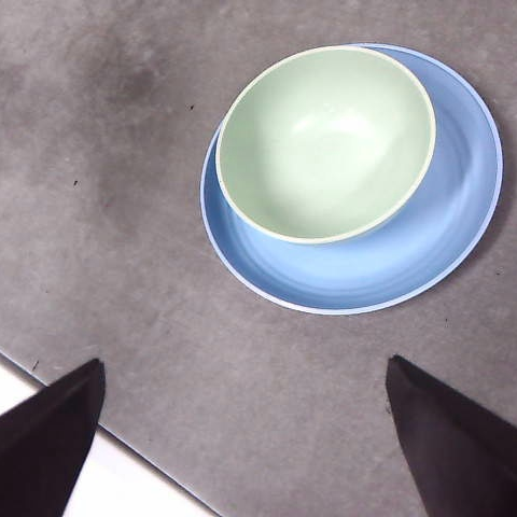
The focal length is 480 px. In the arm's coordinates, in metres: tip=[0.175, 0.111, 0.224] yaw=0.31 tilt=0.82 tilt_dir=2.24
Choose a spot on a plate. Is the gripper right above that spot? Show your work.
Plate: pixel (369, 271)
Spot straight below the gripper: (359, 422)
Gap right in the picture ~ 0.015 m
Gap up in the picture ~ 0.094 m
Picture right, in the arm's axes = (cos(yaw), sin(yaw)) = (cos(0.31), sin(0.31)) = (0.952, 0.305)
Picture up, in the arm's axes = (-sin(yaw), cos(yaw)) = (-0.305, 0.952)
Move = gap right * picture right + gap up * picture up = 0.015 * (0.952, 0.305) + 0.094 * (-0.305, 0.952) = (-0.014, 0.094) m
Target = tip + move = (0.175, 0.111) + (-0.014, 0.094) = (0.161, 0.205) m
Length of the move = sqrt((-0.014)**2 + 0.094**2) = 0.095 m
Lined up (within 0.02 m)? 0.095 >= 0.02, so no
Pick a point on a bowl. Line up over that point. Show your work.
Bowl: pixel (326, 140)
Spot straight below the gripper: (359, 422)
Gap right in the picture ~ -0.006 m
Gap up in the picture ~ 0.199 m
Picture right, in the arm's axes = (cos(yaw), sin(yaw)) = (cos(0.31), sin(0.31)) = (0.952, 0.305)
Picture up, in the arm's axes = (-sin(yaw), cos(yaw)) = (-0.305, 0.952)
Move = gap right * picture right + gap up * picture up = -0.006 * (0.952, 0.305) + 0.199 * (-0.305, 0.952) = (-0.066, 0.188) m
Target = tip + move = (0.175, 0.111) + (-0.066, 0.188) = (0.109, 0.299) m
Length of the move = sqrt((-0.066)**2 + 0.188**2) = 0.199 m
Lined up before the move (within 0.02 m)? 0.199 >= 0.02, so no
